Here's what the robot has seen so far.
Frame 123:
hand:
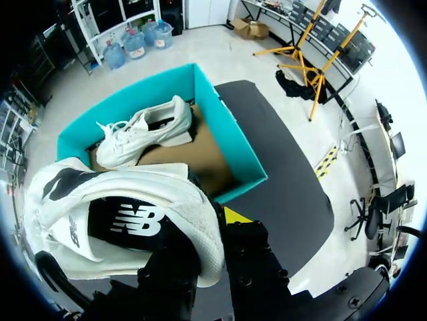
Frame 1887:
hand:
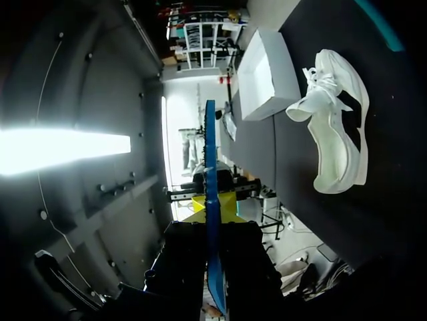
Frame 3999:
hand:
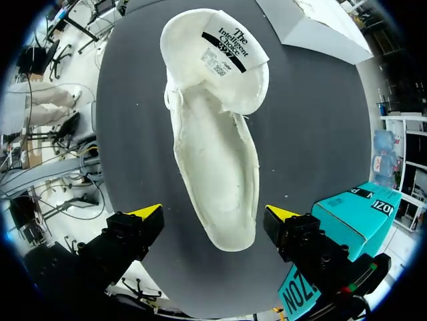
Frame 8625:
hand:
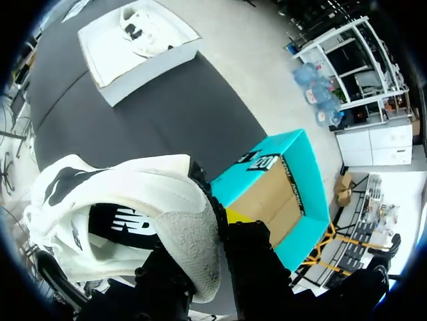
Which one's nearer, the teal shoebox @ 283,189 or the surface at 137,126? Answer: The surface at 137,126 is the nearer one.
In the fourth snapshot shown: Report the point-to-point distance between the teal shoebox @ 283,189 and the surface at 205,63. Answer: The distance is about 51.0 centimeters.
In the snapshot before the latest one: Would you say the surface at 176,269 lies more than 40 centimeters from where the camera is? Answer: No.
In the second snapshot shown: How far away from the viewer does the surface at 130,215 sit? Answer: It's about 322.7 centimeters away.
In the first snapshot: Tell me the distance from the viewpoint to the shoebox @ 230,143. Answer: Roughly 28.9 centimeters.
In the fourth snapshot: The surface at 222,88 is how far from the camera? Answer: The depth is 40.2 centimeters.
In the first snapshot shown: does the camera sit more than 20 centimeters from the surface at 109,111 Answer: Yes.
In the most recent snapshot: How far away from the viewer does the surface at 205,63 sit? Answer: Somewhere near 38.5 centimeters.
